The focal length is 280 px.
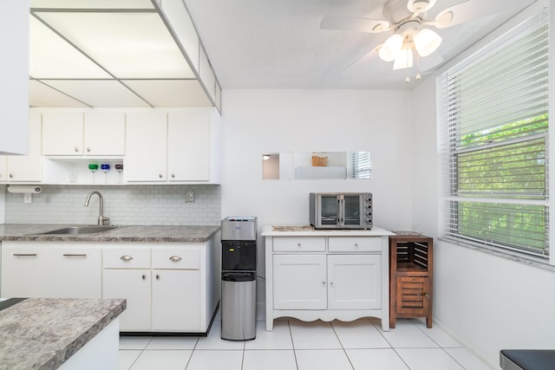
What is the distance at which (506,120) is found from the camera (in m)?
2.03

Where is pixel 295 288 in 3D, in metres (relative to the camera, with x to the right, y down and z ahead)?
(0.17, 0.98, 2.61)

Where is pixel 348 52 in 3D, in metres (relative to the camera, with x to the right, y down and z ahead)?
(0.60, -1.13, 2.37)

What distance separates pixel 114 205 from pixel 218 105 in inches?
64.2

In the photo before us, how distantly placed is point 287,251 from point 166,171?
1.45m

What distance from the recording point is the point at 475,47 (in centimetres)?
227

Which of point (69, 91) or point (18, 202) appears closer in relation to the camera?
point (69, 91)

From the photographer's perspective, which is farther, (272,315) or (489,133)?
(272,315)

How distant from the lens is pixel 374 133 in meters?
3.27

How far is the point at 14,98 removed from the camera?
0.71 meters

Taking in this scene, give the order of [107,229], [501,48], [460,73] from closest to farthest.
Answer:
1. [501,48]
2. [460,73]
3. [107,229]

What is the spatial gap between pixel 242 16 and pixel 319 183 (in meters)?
1.89

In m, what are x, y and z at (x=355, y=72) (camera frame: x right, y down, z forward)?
(0.78, -1.13, 2.78)

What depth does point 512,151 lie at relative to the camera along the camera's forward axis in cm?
199

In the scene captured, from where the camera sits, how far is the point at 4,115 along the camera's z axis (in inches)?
27.0

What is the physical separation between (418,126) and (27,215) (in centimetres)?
451

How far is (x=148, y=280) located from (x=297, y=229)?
1447 mm

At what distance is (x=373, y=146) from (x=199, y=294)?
244 centimetres

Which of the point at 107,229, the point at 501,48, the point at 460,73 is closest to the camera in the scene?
the point at 501,48

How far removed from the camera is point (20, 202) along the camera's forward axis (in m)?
3.14

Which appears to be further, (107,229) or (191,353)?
(107,229)

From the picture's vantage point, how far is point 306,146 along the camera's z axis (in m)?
3.24

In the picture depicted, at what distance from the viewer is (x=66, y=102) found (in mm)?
2701
